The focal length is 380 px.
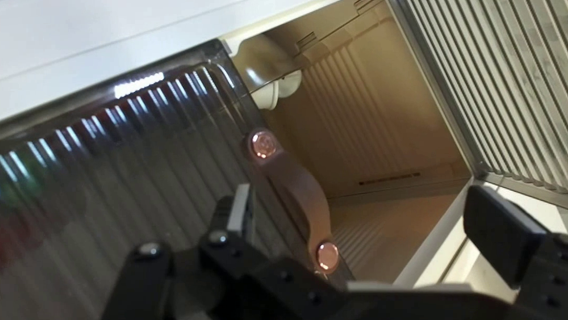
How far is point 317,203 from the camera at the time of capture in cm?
22.3

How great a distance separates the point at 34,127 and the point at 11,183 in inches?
0.99

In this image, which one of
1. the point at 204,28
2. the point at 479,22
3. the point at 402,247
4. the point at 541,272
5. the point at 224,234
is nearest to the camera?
the point at 541,272

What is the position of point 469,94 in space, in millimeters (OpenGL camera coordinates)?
(162, 58, -335)

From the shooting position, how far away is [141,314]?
0.282ft

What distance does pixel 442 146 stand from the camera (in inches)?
16.45

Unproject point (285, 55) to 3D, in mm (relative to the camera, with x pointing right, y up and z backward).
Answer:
(1, 113, -412)

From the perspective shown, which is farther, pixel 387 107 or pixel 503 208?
pixel 387 107

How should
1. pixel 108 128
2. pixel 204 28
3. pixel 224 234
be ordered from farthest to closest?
pixel 204 28
pixel 108 128
pixel 224 234

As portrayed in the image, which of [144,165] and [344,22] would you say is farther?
[344,22]

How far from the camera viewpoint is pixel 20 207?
0.517 feet

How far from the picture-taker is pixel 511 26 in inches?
11.48

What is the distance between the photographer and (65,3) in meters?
0.179

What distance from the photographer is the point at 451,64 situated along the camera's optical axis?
33.4 centimetres

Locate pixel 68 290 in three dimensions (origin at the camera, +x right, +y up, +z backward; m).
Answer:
(-0.089, -0.054, -0.161)

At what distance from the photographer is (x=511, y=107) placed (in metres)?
0.319

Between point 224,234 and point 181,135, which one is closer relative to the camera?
point 224,234

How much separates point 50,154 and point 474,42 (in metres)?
0.312

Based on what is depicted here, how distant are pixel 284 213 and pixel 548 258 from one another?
139mm

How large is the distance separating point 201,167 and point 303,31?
30.6cm

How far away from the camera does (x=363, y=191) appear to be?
546 millimetres

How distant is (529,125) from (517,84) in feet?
0.121
